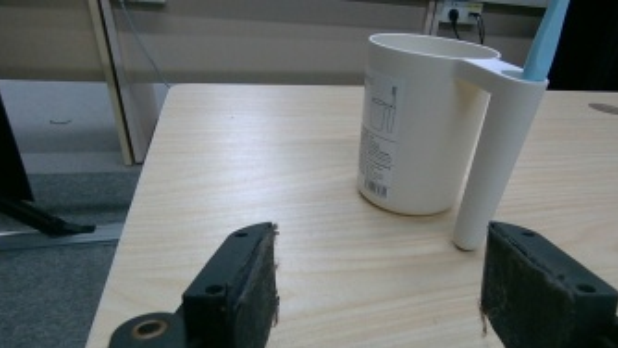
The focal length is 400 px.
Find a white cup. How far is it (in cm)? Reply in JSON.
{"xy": [435, 78], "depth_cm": 20.7}
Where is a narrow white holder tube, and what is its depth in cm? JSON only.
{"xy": [515, 93], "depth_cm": 17.8}
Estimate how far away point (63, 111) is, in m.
2.070
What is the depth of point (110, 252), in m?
1.172
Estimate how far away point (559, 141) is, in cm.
40.9
